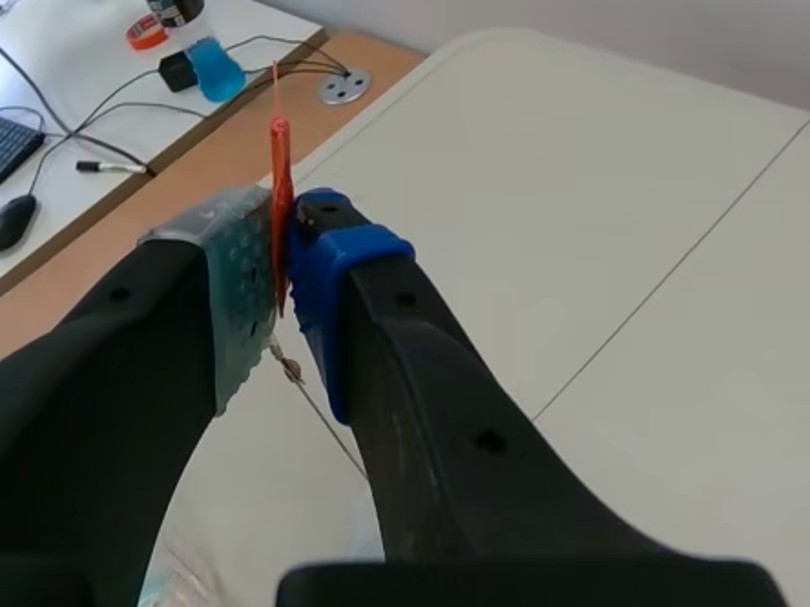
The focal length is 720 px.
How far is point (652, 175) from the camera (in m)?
0.421
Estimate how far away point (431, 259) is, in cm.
43.7
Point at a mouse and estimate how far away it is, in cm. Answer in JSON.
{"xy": [4, 230], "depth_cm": 97.7}
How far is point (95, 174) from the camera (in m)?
1.031
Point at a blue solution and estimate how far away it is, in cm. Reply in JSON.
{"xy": [219, 75], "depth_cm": 104.2}
